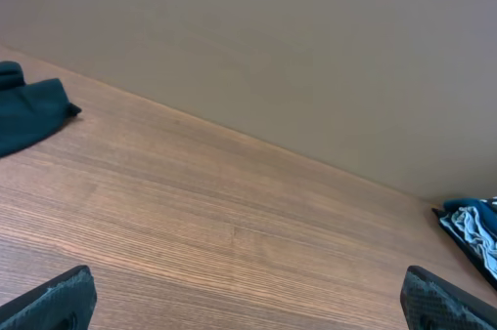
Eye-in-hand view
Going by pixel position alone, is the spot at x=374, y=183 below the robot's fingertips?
no
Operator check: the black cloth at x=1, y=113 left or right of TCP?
left
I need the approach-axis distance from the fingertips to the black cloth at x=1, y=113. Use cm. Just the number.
28.5
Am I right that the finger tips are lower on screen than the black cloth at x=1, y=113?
yes
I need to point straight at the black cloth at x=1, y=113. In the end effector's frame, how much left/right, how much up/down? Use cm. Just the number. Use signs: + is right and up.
(-29.0, -3.0)
